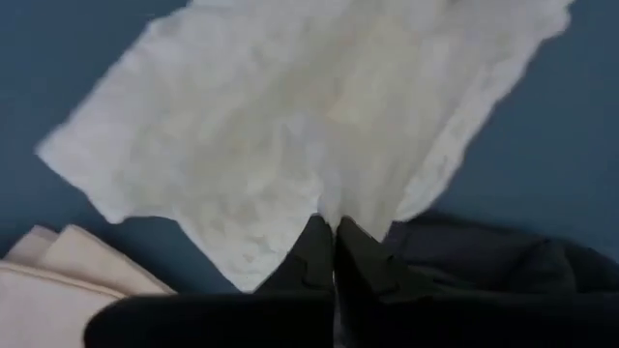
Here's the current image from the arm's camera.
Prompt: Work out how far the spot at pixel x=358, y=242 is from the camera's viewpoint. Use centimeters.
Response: 8.4

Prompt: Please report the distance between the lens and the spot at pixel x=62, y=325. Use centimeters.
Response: 19.7

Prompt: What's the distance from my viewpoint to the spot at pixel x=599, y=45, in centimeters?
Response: 22.2

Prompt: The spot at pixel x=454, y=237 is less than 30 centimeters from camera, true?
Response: Yes

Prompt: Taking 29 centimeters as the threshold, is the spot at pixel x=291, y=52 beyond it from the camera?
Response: No

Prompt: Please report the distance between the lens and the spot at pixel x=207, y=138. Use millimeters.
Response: 196

